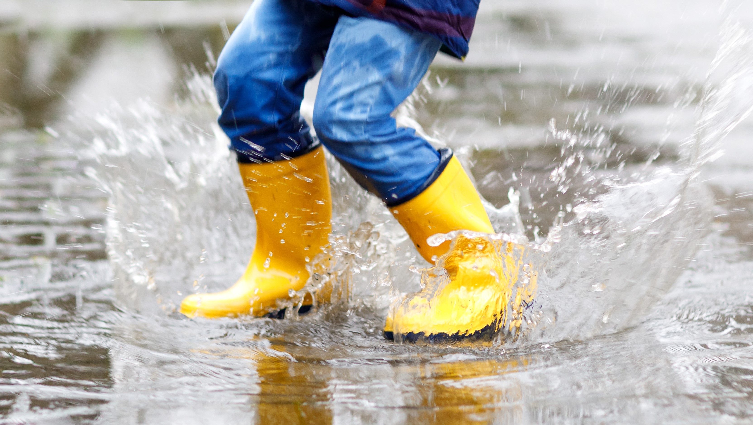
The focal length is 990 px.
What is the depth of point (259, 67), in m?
1.090
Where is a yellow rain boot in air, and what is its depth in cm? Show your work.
Position in the image: (462, 265)
Opposite edges: (450, 337), (453, 156)
Span in the image = √((453 - 450)² + (337 - 156)²) = 181 px
Real span ≈ 20.0 cm
Distance = focal length · real span / span in the image = 990 · 20.0 / 181 = 109.4 cm
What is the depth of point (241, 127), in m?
1.117
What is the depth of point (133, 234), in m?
1.362
